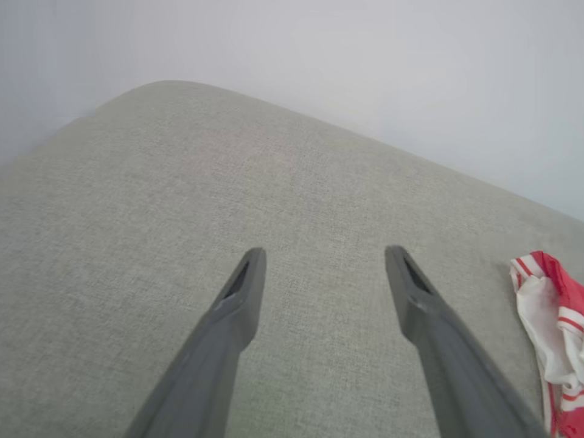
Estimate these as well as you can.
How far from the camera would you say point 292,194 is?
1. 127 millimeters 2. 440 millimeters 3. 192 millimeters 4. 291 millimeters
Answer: 4
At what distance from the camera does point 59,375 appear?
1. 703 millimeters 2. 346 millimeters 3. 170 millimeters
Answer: 3
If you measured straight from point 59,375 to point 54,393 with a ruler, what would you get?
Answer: 9 millimeters.
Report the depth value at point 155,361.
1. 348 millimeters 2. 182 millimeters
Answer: 2
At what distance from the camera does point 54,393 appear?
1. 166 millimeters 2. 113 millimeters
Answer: 1
